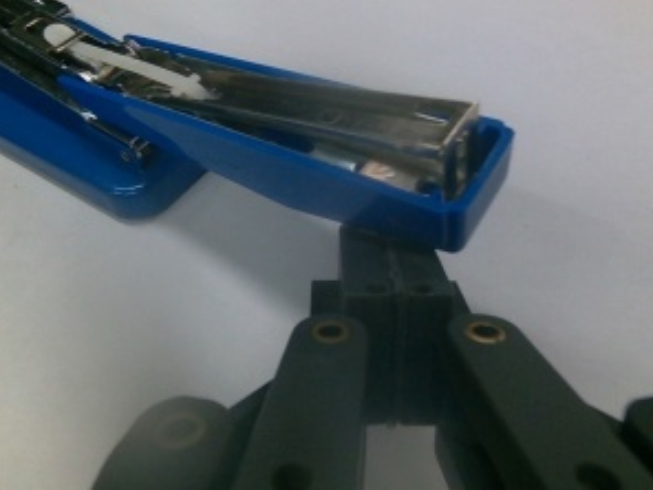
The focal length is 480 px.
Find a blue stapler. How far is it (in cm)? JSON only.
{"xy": [131, 113], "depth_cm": 11.8}
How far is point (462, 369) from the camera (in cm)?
6.3
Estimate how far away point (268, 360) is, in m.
0.112
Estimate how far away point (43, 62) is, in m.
0.135
